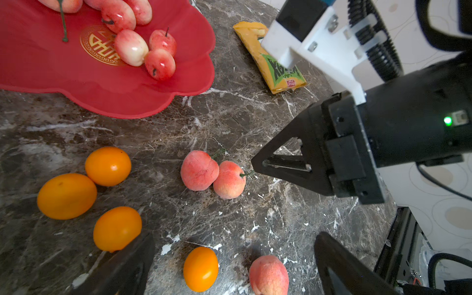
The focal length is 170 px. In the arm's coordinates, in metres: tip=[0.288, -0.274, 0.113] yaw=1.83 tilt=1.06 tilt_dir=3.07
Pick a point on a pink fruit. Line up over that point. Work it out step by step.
Pink fruit: pixel (268, 271)
Going straight down, the gripper lands at: (184, 242)
Error right in the image ≈ 0.082 m
Error up in the image ≈ -0.025 m
Image right, in the arm's axes = (cos(yaw), sin(yaw)) = (cos(1.83), sin(1.83)) = (-0.256, 0.967)
Image up, in the arm's axes = (-sin(yaw), cos(yaw)) = (-0.967, -0.256)
Move = error right × image right + error up × image up = 0.082 × (-0.256, 0.967) + (-0.025) × (-0.967, -0.256) = (0.003, 0.086) m
Target = tip + move = (0.288, -0.274) + (0.003, 0.086) = (0.291, -0.188) m
Distance to move = √(0.003² + 0.086²) = 0.086 m
Lined up before moving (within 0.02 m)? 0.086 ≥ 0.02, so no
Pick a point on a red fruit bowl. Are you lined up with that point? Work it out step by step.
Red fruit bowl: pixel (79, 68)
Going straight down, the gripper lands at: (184, 242)
Error right in the image ≈ -0.140 m
Error up in the image ≈ 0.159 m
Image right, in the arm's axes = (cos(yaw), sin(yaw)) = (cos(1.83), sin(1.83)) = (-0.256, 0.967)
Image up, in the arm's axes = (-sin(yaw), cos(yaw)) = (-0.967, -0.256)
Move = error right × image right + error up × image up = -0.140 × (-0.256, 0.967) + 0.159 × (-0.967, -0.256) = (-0.118, -0.176) m
Target = tip + move = (0.288, -0.274) + (-0.118, -0.176) = (0.170, -0.450) m
Distance to move = √((-0.118)² + (-0.176)²) = 0.212 m
Lined up (within 0.02 m)? 0.212 ≥ 0.02, so no
